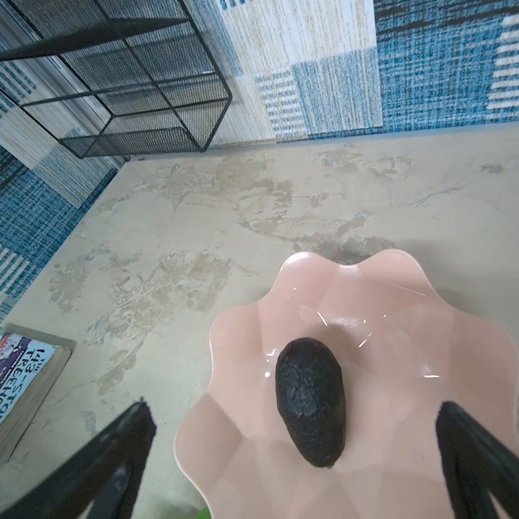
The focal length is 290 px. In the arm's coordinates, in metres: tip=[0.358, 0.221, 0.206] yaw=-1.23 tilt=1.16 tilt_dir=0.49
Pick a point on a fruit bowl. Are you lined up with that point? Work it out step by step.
Fruit bowl: pixel (418, 354)
Where the gripper would land if lowered straight down: (366, 468)
Gap right in the image: about 0.057 m
Gap up in the image: about 0.071 m
Image right, in the arm's axes = (cos(yaw), sin(yaw)) = (cos(-1.23), sin(-1.23)) = (0.334, -0.942)
Image up, in the arm's axes = (-sin(yaw), cos(yaw)) = (0.942, 0.334)
Move = gap right * image right + gap up * image up = 0.057 * (0.334, -0.942) + 0.071 * (0.942, 0.334) = (0.086, -0.030) m
Target = tip + move = (0.358, 0.221) + (0.086, -0.030) = (0.444, 0.191) m
Distance to move = sqrt(0.086^2 + (-0.030)^2) = 0.091 m
Lined up (within 0.02 m)? 0.091 >= 0.02, so no
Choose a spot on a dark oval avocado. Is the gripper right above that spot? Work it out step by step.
Dark oval avocado: pixel (309, 372)
Where the gripper would land if lowered straight down: (366, 468)
Gap right in the image: about -0.028 m
Gap up in the image: about 0.056 m
Image right, in the arm's axes = (cos(yaw), sin(yaw)) = (cos(-1.23), sin(-1.23)) = (0.334, -0.942)
Image up, in the arm's axes = (-sin(yaw), cos(yaw)) = (0.942, 0.334)
Move = gap right * image right + gap up * image up = -0.028 * (0.334, -0.942) + 0.056 * (0.942, 0.334) = (0.043, 0.045) m
Target = tip + move = (0.358, 0.221) + (0.043, 0.045) = (0.401, 0.266) m
Distance to move = sqrt(0.043^2 + 0.045^2) = 0.062 m
Lined up (within 0.02 m)? 0.062 >= 0.02, so no
